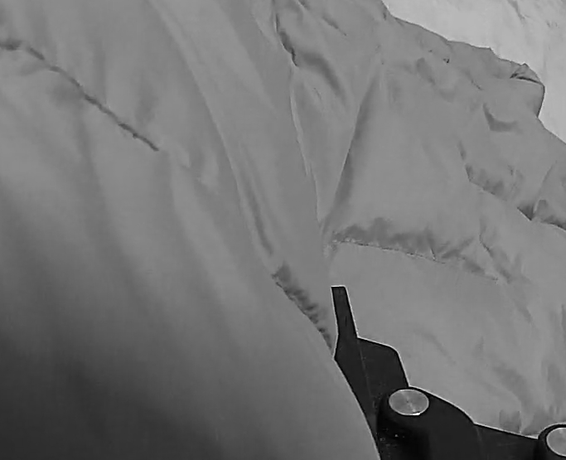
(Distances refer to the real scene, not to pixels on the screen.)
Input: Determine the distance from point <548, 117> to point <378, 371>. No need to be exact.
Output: 587mm
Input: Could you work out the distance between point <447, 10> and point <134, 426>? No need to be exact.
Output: 531mm
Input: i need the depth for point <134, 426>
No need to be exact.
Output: 59mm
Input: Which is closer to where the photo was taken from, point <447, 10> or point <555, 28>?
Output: Point <447, 10>
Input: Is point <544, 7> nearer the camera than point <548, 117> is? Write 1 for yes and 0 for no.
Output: 0
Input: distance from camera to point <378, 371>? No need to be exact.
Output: 89mm
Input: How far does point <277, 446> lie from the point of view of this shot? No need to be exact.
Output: 64mm
